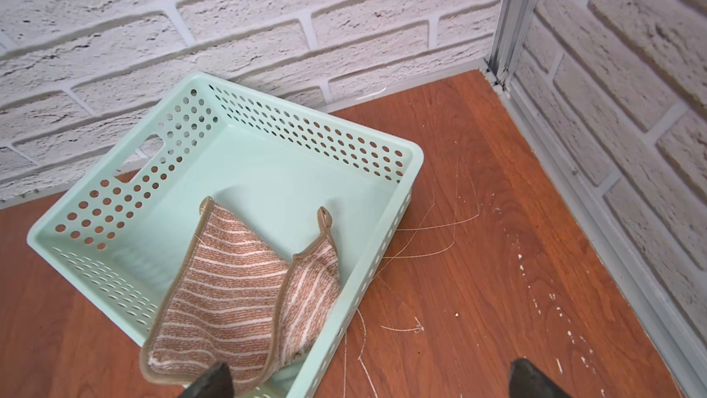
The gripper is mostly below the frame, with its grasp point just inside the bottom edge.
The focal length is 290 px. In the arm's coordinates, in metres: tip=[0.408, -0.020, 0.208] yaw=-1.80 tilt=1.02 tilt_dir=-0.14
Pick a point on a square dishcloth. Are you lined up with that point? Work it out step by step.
Square dishcloth: pixel (244, 291)
Going straight down, the gripper lands at: (411, 396)
Offset right in the image ≈ -0.171 m
Offset up in the image ≈ 0.090 m
Image right, in the arm's axes = (cos(yaw), sin(yaw)) = (cos(-1.80), sin(-1.80)) = (-0.227, -0.974)
Image up, in the arm's axes = (-sin(yaw), cos(yaw)) = (0.974, -0.227)
Move = offset right · image right + offset up · image up = -0.171 · (-0.227, -0.974) + 0.090 · (0.974, -0.227) = (0.126, 0.146) m
New position = tip + move = (0.408, -0.020) + (0.126, 0.146) = (0.534, 0.126) m
Distance to move = √(0.126² + 0.146²) = 0.193 m
Lined up (within 0.02 m)? 0.193 ≥ 0.02, so no
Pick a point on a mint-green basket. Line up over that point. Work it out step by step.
Mint-green basket: pixel (289, 127)
Going straight down, the gripper lands at: (411, 396)
Offset right in the image ≈ -0.137 m
Offset up in the image ≈ 0.274 m
Image right, in the arm's axes = (cos(yaw), sin(yaw)) = (cos(-1.80), sin(-1.80)) = (-0.227, -0.974)
Image up, in the arm's axes = (-sin(yaw), cos(yaw)) = (0.974, -0.227)
Move = offset right · image right + offset up · image up = -0.137 · (-0.227, -0.974) + 0.274 · (0.974, -0.227) = (0.298, 0.071) m
New position = tip + move = (0.408, -0.020) + (0.298, 0.071) = (0.706, 0.051) m
Distance to move = √(0.298² + 0.071²) = 0.306 m
Lined up to begin with (within 0.02 m)? 0.306 ≥ 0.02, so no
